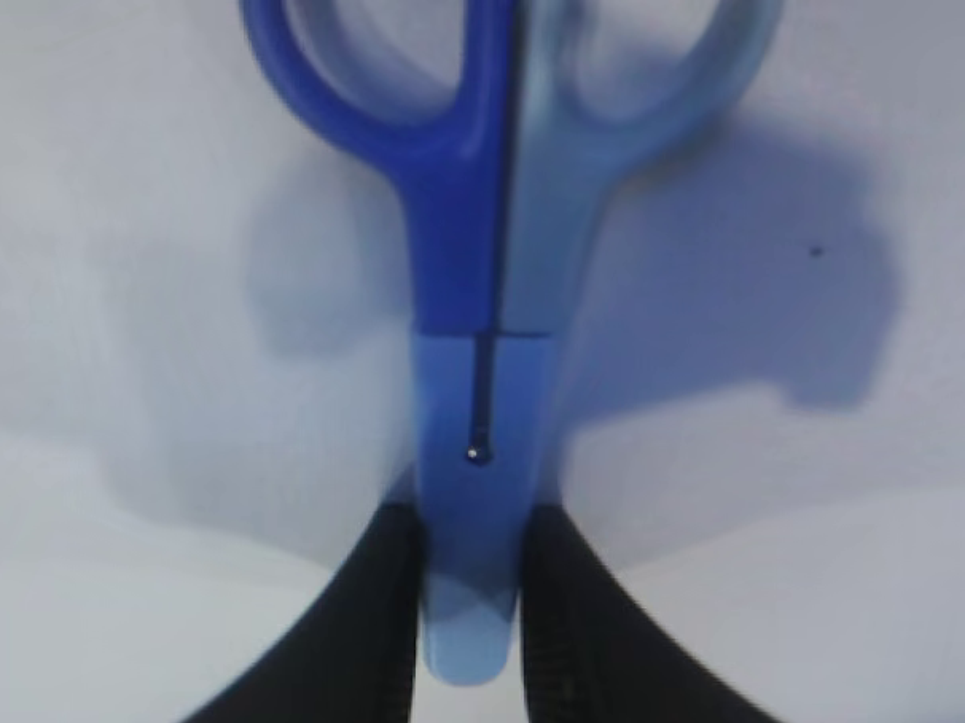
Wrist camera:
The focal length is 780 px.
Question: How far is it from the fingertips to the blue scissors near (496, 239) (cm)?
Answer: 5.5

